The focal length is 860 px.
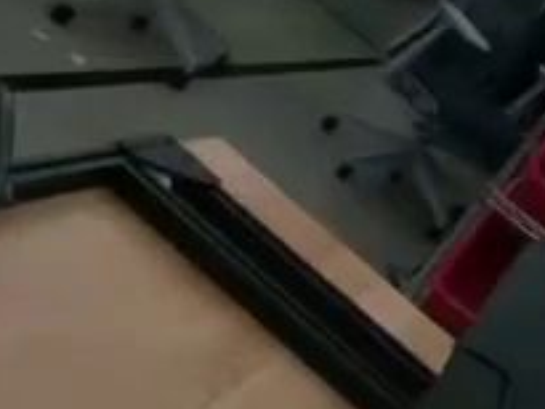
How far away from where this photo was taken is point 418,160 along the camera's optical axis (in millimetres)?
3224

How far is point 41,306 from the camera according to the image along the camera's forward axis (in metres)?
0.510

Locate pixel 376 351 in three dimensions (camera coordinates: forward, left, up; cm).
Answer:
(62.0, -7.5, -10.4)

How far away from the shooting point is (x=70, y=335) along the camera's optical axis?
502 mm

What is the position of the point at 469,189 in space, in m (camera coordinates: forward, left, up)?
(3.169, -0.731, 0.050)

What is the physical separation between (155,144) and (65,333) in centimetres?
20.3

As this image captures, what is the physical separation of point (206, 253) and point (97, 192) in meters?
0.083

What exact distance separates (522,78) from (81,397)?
9.475 ft

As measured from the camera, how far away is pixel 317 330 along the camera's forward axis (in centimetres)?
60.3

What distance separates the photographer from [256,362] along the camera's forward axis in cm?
56.7

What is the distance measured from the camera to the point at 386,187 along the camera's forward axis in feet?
10.605

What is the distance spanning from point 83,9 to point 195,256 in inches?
98.64

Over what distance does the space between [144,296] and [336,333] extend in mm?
134

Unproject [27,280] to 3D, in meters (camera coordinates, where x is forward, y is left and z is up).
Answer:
(0.521, 0.126, -0.040)

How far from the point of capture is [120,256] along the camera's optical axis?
0.581 meters

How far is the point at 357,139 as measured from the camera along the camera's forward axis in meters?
3.420

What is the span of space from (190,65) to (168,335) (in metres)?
2.541

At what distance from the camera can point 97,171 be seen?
0.621 meters
